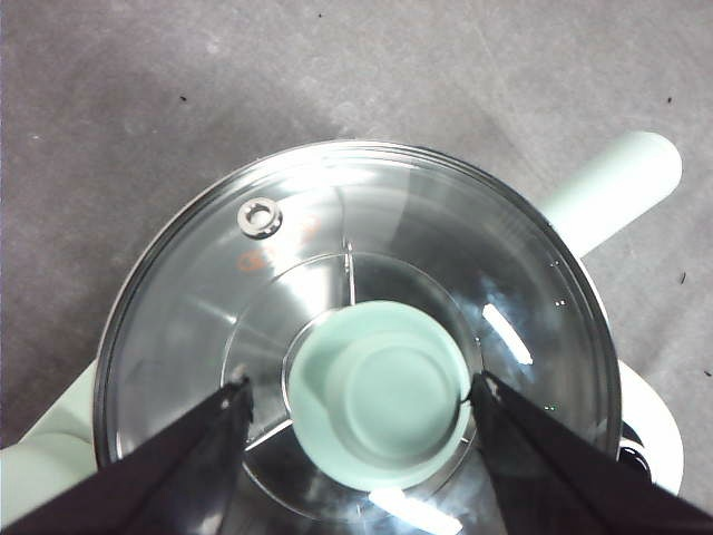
- the depth at the spot at pixel (x=353, y=329)?
- 0.132 metres
- Estimate how far the green knob at (x=383, y=388) lies from the spot at pixel (x=353, y=329) in the physical scene.
- 0.024 metres
- What's the depth to the spot at pixel (x=296, y=83)?
- 0.323 metres
- Could you check which is nearer to the camera, the green knob at (x=383, y=388) or the spot at pixel (x=246, y=322)?
- The green knob at (x=383, y=388)
- what is distance between the spot at pixel (x=109, y=276) and the spot at pixel (x=130, y=351)
- 0.161 metres
